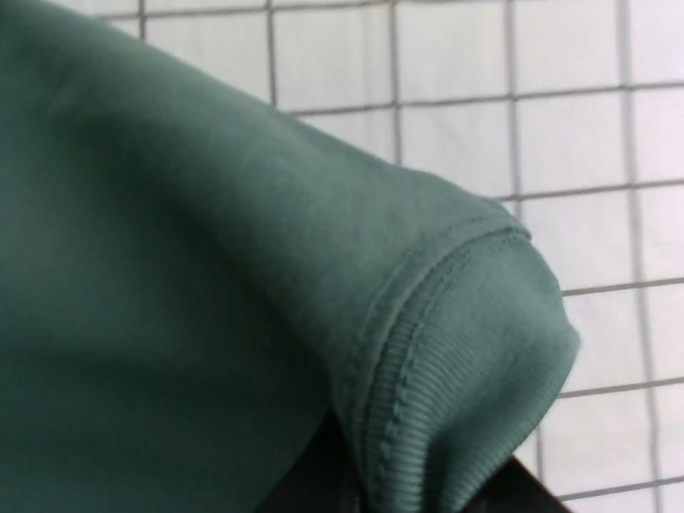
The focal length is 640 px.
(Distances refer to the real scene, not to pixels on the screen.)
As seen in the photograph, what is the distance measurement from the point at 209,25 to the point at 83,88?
0.260ft

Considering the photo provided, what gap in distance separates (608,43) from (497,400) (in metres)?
0.226

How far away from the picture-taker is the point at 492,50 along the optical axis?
26.2cm

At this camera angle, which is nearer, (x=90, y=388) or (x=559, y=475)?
(x=90, y=388)

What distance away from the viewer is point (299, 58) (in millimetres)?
255

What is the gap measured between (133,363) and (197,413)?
0.023 meters

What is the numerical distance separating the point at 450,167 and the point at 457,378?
0.598 feet

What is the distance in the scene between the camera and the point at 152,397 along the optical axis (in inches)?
7.14

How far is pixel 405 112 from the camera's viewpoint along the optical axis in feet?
0.843

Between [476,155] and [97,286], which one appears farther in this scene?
[476,155]

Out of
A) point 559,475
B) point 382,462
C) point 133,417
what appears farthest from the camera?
point 559,475

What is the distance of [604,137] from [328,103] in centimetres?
11.4

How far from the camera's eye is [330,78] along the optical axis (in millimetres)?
255

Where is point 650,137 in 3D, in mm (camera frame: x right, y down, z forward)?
(128, -49, 264)

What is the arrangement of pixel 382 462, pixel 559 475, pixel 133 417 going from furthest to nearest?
pixel 559 475
pixel 133 417
pixel 382 462

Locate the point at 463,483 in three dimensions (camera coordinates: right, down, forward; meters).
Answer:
(0.015, 0.029, 0.081)

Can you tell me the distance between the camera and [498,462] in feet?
0.281

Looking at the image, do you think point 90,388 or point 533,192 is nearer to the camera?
point 90,388

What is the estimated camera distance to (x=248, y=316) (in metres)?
0.177

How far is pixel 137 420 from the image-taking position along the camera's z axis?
182mm

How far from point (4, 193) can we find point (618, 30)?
0.775 feet

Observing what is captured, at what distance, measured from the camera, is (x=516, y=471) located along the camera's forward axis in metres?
0.083

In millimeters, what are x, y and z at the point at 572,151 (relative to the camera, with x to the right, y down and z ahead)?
(94, -43, 261)
